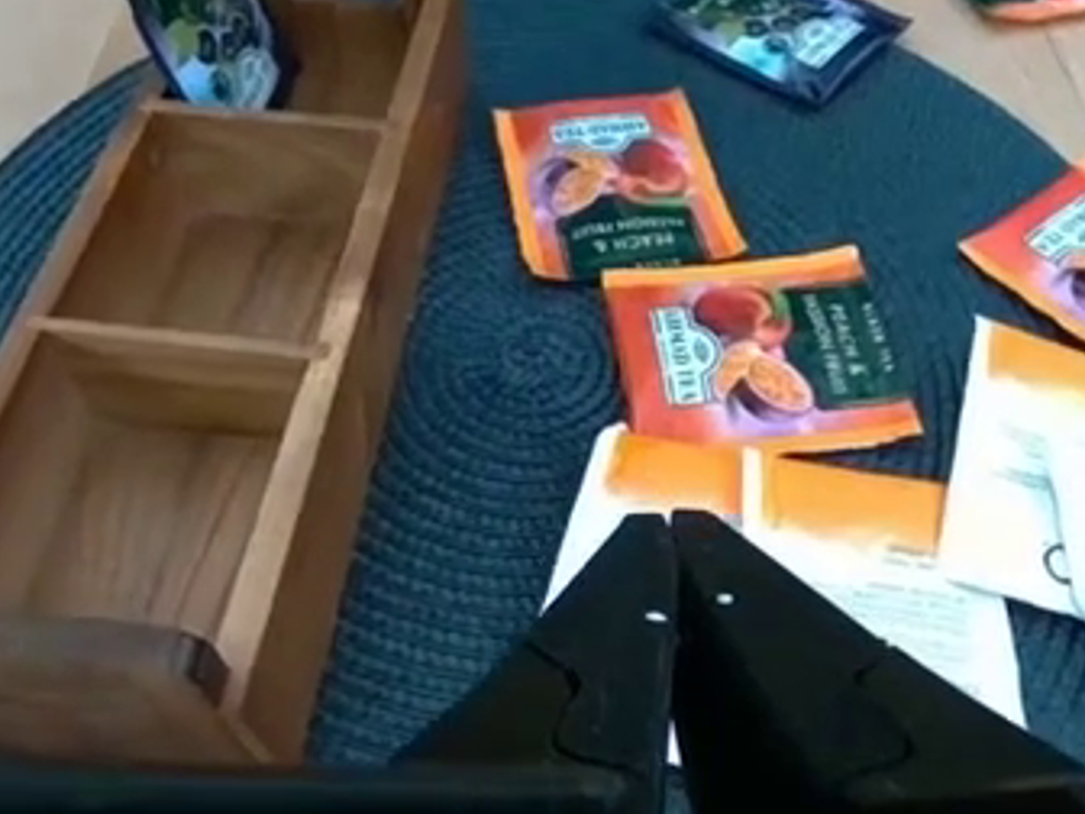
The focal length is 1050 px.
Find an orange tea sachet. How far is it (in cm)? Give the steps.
Position in the image: (611, 172)
Endpoints: (510, 200), (711, 169)
Size in pixels = √((711 - 510)² + (200 - 169)²) = 203 px
Actual size ≈ 6.5 cm
Distance from the camera = focal length × actual size / size in pixels = 1050 × 6.5 / 203 = 33.6 cm
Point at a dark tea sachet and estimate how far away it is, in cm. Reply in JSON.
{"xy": [208, 27], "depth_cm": 28.6}
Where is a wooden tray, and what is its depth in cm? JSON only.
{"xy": [179, 528], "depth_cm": 25.0}
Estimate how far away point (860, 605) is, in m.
0.24
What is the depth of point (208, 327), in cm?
28.7
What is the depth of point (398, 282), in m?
0.28
